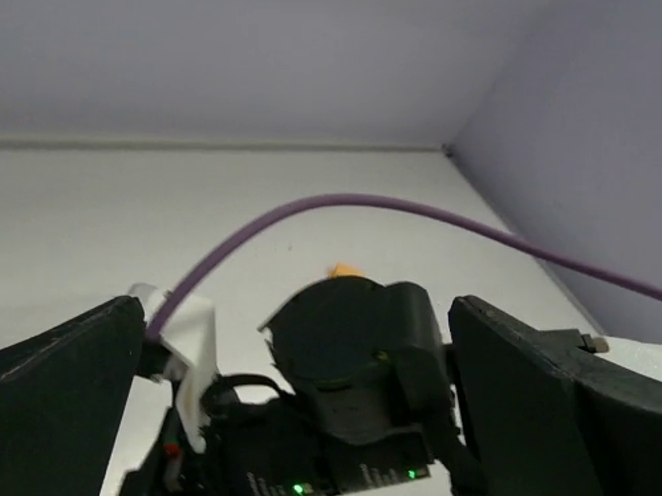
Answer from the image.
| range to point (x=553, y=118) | 923 mm |
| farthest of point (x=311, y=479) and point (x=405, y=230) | point (x=405, y=230) |
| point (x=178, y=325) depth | 249 mm |
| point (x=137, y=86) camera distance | 648 mm |
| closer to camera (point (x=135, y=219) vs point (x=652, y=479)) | point (x=652, y=479) |
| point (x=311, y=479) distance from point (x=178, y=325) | 102 mm |
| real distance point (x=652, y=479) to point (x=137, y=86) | 691 mm |
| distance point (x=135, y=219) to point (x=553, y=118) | 728 mm |
